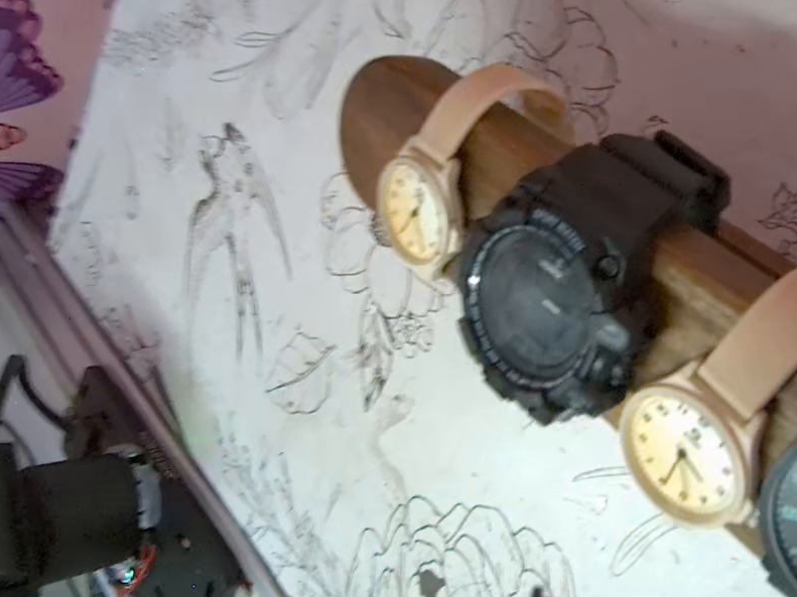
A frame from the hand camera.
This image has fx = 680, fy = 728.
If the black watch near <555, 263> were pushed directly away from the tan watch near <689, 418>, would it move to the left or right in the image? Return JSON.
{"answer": "left"}
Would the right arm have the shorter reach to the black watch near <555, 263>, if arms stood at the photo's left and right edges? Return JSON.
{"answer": "yes"}
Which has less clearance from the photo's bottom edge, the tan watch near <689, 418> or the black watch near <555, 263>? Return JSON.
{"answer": "the tan watch"}
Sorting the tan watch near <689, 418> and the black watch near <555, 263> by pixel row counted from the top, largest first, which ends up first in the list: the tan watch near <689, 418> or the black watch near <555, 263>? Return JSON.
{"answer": "the tan watch"}
